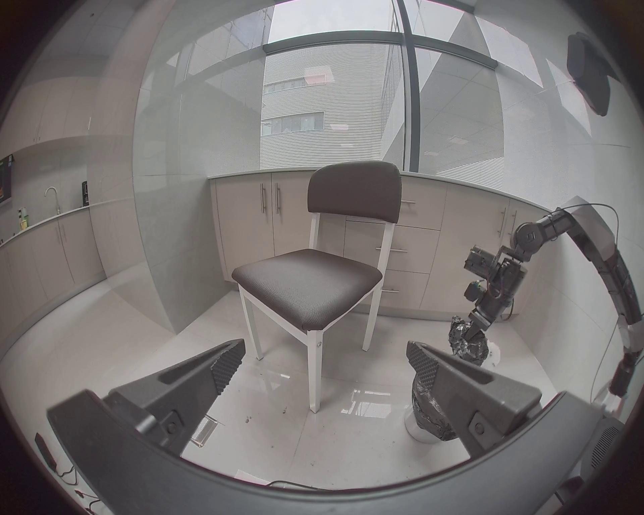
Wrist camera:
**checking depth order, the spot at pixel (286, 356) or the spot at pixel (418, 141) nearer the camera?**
the spot at pixel (286, 356)

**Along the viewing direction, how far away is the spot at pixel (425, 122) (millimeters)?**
about 888 mm

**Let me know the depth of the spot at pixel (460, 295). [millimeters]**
about 782 mm

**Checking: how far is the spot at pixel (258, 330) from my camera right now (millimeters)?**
about 850 mm

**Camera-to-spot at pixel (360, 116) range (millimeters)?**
about 1037 mm

